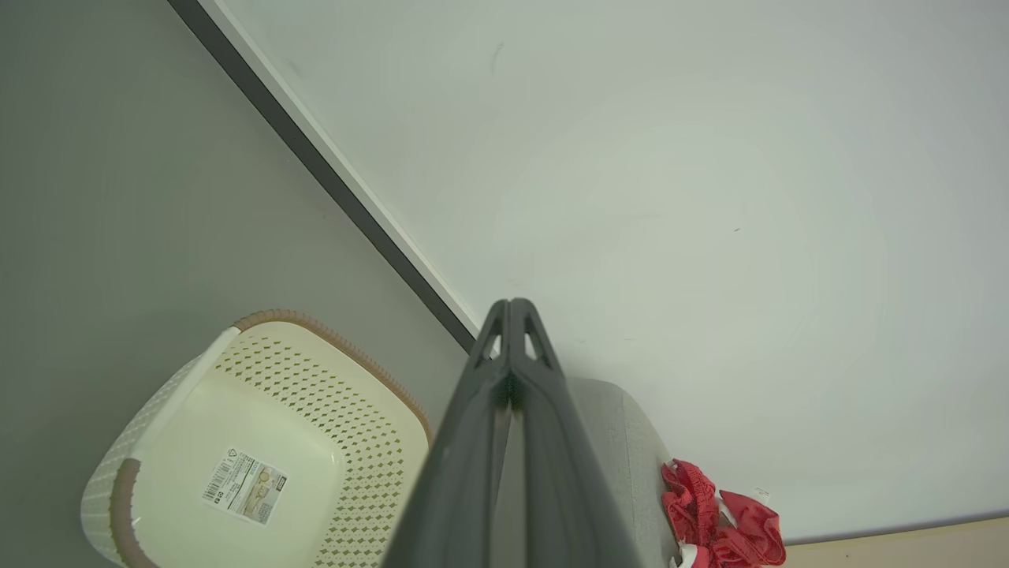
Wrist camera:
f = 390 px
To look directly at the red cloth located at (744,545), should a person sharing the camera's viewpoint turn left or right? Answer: right
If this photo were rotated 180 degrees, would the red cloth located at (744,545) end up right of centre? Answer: no
